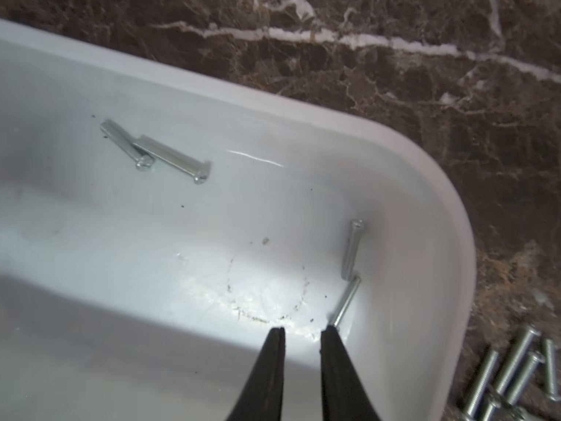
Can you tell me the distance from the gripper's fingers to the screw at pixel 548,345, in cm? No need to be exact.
The screw at pixel 548,345 is 16 centimetres away.
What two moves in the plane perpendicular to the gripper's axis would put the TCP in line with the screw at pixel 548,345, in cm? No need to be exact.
It's 15 centimetres to the right and 5 centimetres down.
